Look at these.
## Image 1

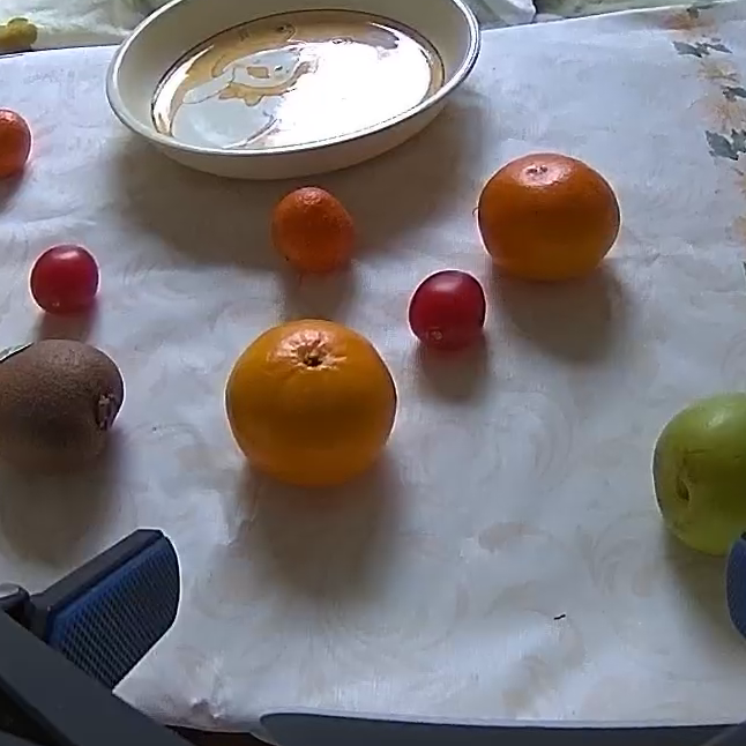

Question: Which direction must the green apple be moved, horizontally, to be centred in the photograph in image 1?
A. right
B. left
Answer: B.

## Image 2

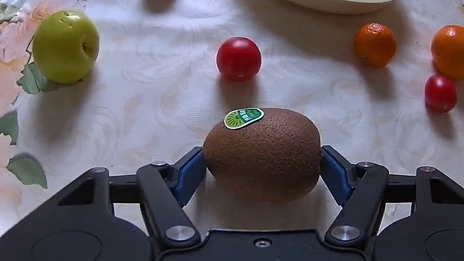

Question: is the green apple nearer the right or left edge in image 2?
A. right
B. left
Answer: B.

